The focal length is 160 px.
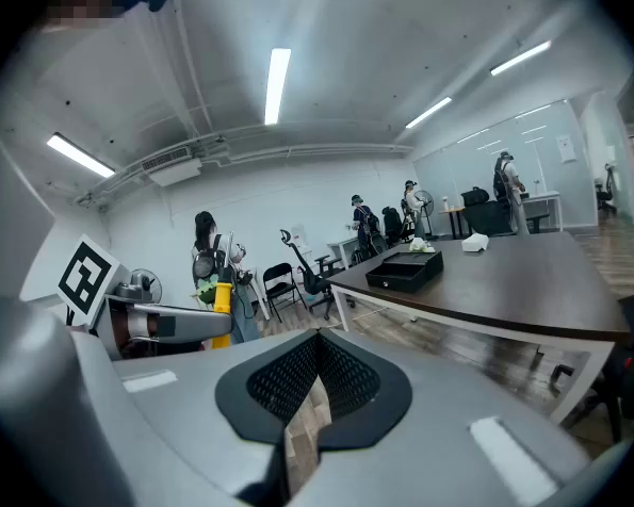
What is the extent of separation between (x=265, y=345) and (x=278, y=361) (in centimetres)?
1.5

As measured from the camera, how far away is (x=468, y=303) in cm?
33.2

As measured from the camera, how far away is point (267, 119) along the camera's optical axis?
1.83 m

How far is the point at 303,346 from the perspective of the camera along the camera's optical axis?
8.8 cm

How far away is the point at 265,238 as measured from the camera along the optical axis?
308.0 centimetres

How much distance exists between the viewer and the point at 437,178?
333.7cm

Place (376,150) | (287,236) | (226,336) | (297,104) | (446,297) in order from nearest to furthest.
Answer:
1. (226,336)
2. (446,297)
3. (287,236)
4. (297,104)
5. (376,150)

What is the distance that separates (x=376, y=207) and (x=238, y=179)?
128.65 inches

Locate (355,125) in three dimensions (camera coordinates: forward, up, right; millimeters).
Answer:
(3063, 2967, 871)

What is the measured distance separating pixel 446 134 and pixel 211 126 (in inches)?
196.78

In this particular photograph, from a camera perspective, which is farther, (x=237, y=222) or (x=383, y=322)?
(x=237, y=222)

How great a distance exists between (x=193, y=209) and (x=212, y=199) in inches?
16.92

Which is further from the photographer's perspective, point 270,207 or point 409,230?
point 409,230

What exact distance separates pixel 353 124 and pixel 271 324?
426.7cm

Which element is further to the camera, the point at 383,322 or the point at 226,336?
the point at 383,322

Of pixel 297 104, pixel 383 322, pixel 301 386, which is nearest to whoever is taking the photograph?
pixel 301 386

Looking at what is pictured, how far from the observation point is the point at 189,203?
2.63 metres

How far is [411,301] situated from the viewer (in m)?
0.46

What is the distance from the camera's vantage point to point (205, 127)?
1999mm

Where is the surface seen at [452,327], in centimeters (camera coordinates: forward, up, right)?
(104.3, -63.2, 113.3)

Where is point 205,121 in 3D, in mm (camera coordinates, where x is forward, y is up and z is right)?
(1896, 2166, -1874)

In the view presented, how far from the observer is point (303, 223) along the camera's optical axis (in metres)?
3.30

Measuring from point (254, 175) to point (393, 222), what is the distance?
3.34 metres
